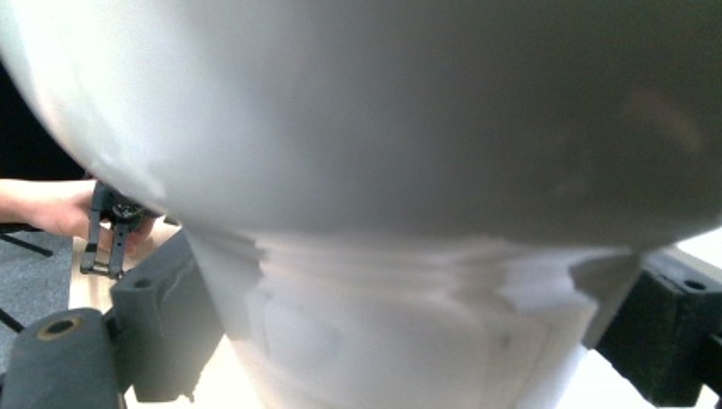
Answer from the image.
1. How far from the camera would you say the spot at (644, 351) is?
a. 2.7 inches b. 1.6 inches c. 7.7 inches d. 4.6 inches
a
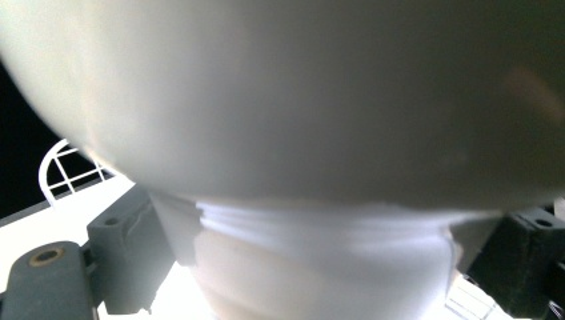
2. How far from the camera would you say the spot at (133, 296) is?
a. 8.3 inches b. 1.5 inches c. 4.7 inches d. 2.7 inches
d
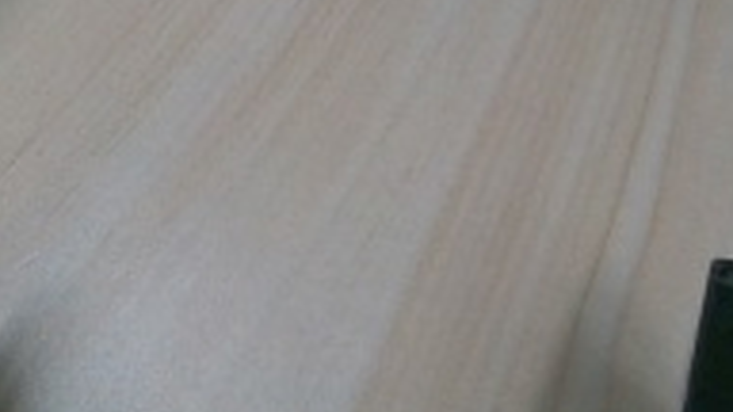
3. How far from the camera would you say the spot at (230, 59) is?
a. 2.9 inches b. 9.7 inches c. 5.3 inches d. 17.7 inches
c
